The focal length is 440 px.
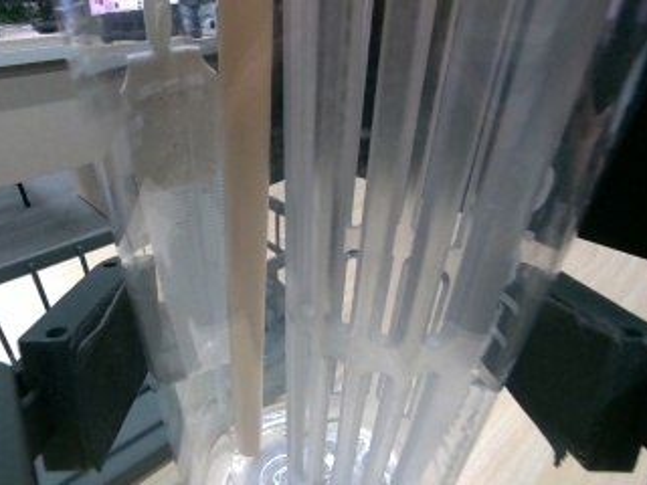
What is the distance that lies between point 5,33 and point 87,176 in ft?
2.149

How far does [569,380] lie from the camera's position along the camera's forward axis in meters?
0.077

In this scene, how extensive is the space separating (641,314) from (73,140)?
1614 mm

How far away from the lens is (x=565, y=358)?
7.8 cm

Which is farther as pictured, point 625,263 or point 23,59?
point 23,59

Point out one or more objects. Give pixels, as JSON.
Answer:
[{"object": "canister", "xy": [377, 233]}]

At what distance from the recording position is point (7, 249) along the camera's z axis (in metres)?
1.640

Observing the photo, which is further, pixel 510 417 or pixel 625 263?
pixel 625 263

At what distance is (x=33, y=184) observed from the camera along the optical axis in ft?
7.138

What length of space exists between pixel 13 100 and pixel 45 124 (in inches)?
4.60

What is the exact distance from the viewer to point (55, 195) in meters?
2.093

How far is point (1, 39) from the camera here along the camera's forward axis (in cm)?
125.4

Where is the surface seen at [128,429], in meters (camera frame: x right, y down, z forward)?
(-0.109, 0.105, 0.234)

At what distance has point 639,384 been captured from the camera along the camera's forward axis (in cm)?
7.0

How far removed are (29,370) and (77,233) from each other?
1997 millimetres

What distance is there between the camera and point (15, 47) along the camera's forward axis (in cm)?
120.6

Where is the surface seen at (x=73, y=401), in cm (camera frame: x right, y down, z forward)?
(-3.8, 2.4, 6.3)
